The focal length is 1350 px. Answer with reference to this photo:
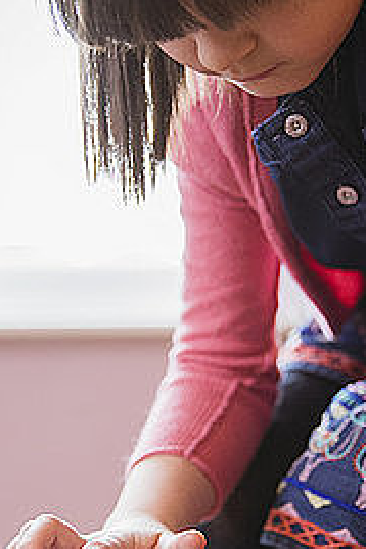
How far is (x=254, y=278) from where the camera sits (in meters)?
1.12

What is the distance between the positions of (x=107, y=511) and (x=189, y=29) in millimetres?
1065

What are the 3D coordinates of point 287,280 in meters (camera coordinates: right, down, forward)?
(0.13, 0.01, 1.69)

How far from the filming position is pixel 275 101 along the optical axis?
3.13ft

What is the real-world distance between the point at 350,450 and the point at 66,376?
757mm

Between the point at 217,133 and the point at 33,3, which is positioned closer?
the point at 217,133

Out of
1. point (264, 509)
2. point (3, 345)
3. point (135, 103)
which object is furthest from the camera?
point (3, 345)

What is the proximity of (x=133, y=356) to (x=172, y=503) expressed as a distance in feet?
2.53

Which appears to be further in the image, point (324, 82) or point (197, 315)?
point (197, 315)

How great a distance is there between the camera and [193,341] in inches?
43.7

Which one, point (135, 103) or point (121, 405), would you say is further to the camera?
point (121, 405)

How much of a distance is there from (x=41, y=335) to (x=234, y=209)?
66cm

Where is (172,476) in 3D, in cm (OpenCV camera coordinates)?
(-1, 15, 99)

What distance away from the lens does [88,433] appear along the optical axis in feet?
5.64

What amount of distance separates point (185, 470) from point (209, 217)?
0.70ft

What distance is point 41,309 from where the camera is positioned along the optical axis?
1.77m

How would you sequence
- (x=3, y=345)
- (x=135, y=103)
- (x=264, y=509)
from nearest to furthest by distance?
1. (x=135, y=103)
2. (x=264, y=509)
3. (x=3, y=345)

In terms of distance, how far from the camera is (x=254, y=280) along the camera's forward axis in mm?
1116

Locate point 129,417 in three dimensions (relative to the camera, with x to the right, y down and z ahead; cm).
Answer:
(-7, 18, 172)

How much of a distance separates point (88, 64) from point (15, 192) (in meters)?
0.93

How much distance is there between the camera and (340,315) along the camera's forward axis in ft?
3.66

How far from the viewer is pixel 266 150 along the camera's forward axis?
3.12 ft

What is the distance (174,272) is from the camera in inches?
72.0
